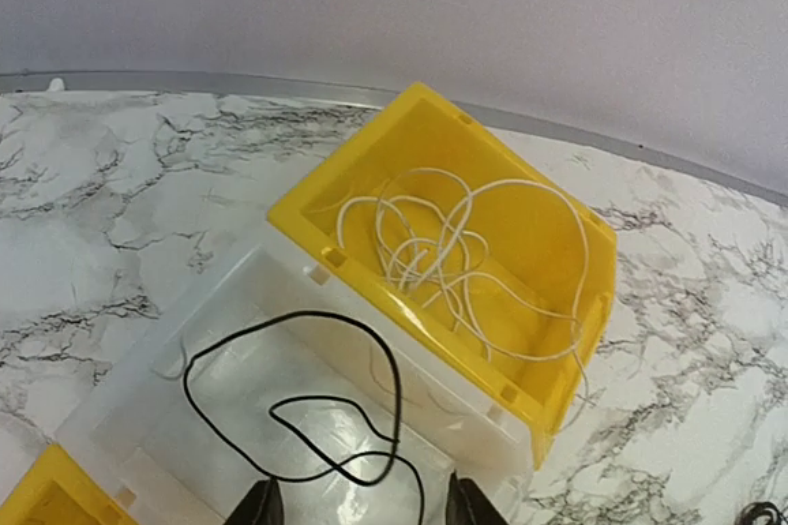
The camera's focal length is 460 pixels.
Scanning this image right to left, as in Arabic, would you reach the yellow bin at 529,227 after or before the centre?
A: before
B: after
A
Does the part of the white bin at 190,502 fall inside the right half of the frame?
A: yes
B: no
B
